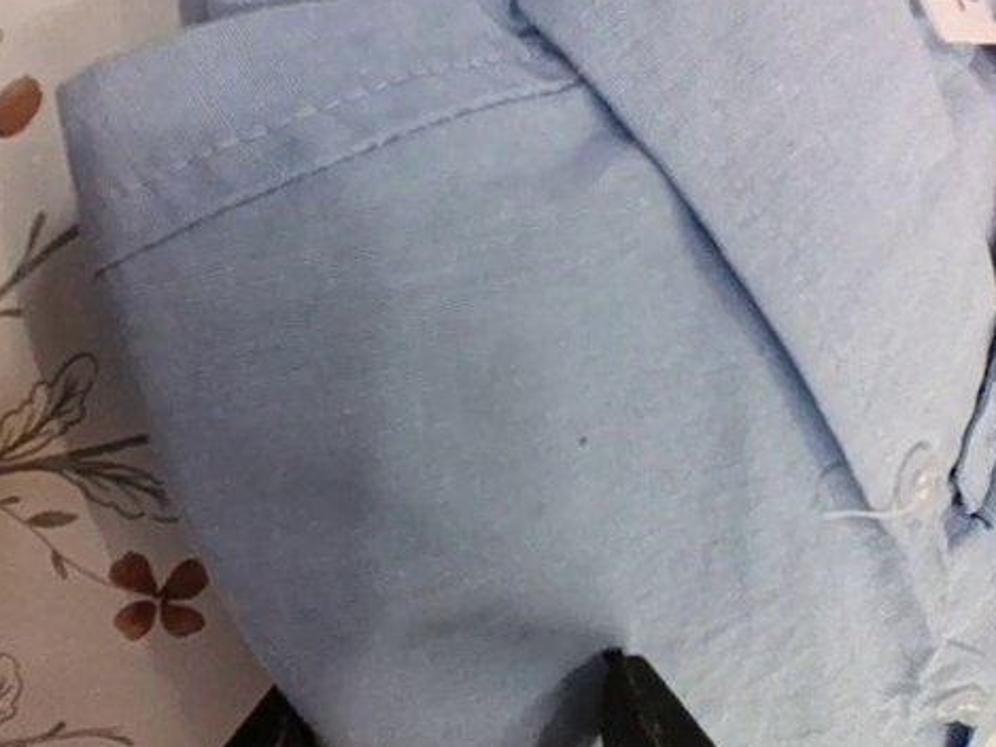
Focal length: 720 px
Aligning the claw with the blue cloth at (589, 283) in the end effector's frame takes 0.01 m right and 0.06 m up.
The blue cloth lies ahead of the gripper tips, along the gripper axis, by 0.01 m.
